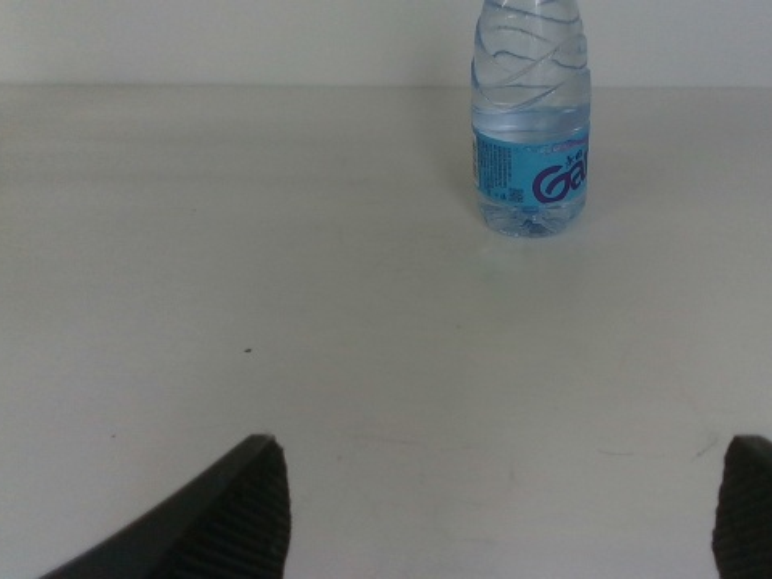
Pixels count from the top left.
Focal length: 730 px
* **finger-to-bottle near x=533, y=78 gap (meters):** 0.297
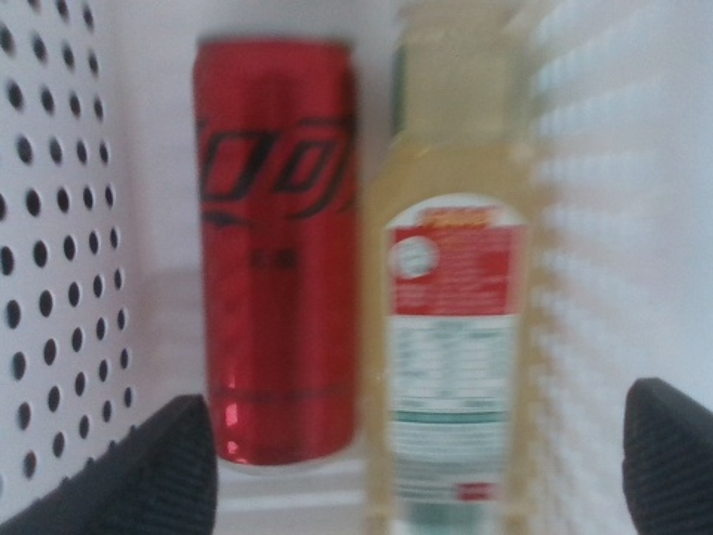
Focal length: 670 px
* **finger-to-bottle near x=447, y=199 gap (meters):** 0.098
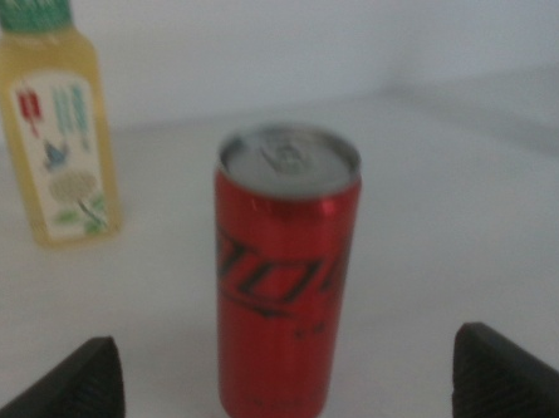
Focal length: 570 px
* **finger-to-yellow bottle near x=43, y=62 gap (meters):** 0.267
